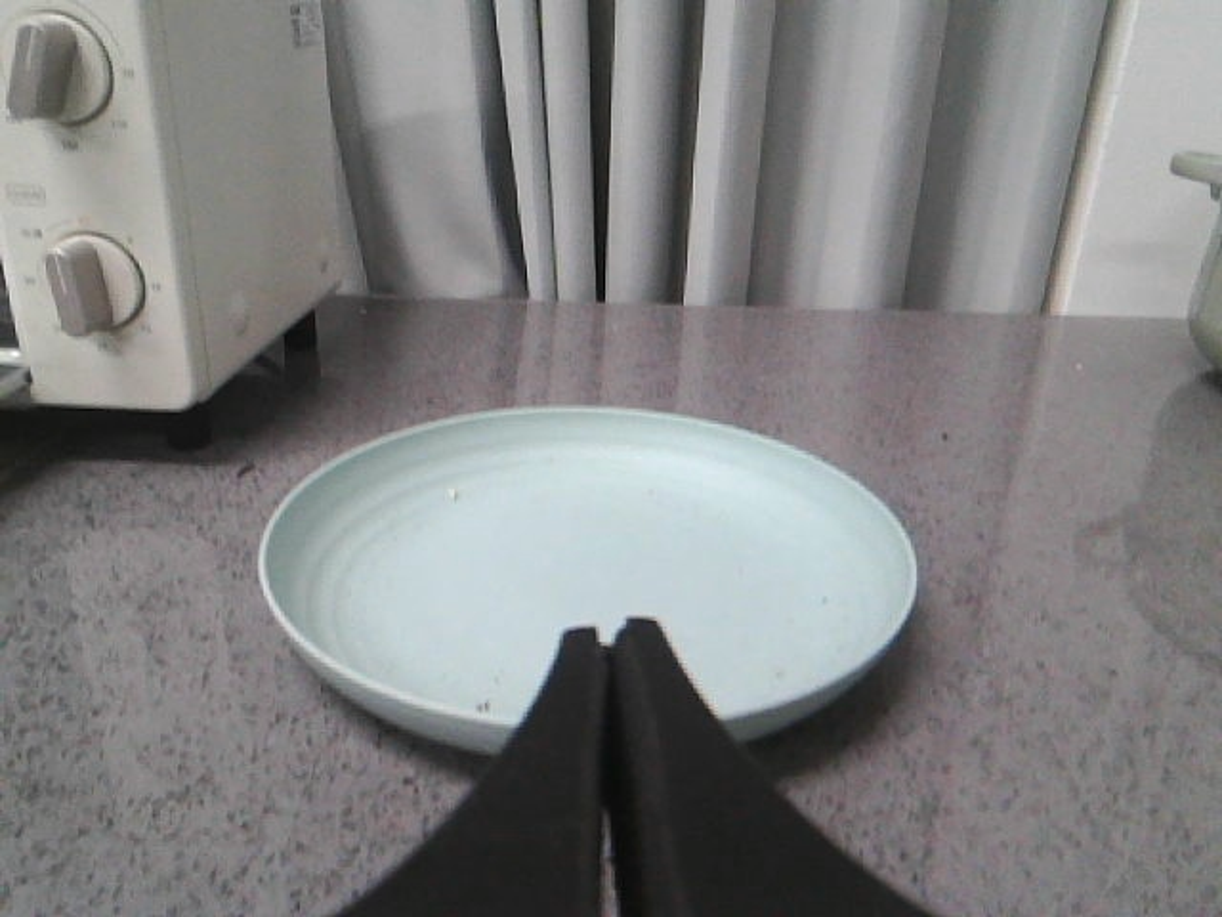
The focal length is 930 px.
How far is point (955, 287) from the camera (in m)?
0.69
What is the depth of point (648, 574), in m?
0.32
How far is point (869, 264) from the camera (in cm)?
67.2
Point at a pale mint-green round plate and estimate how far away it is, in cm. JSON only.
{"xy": [430, 564], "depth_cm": 31.7}
